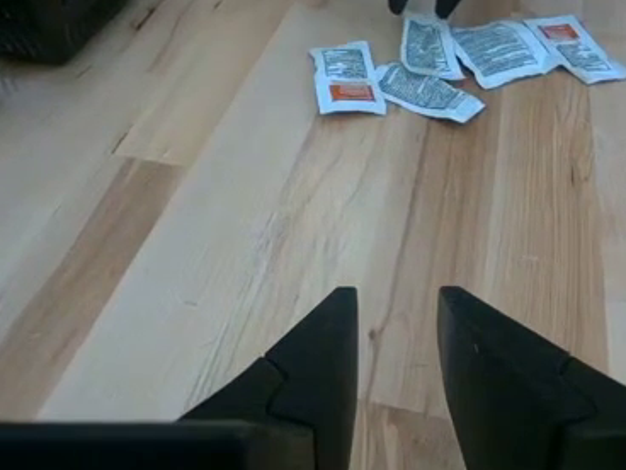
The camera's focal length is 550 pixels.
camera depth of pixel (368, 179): 9.5 inches.
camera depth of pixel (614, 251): 8.3 inches.
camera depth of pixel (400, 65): 11.6 inches.
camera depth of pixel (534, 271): 8.1 inches.
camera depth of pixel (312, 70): 11.6 inches.
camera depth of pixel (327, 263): 8.4 inches.
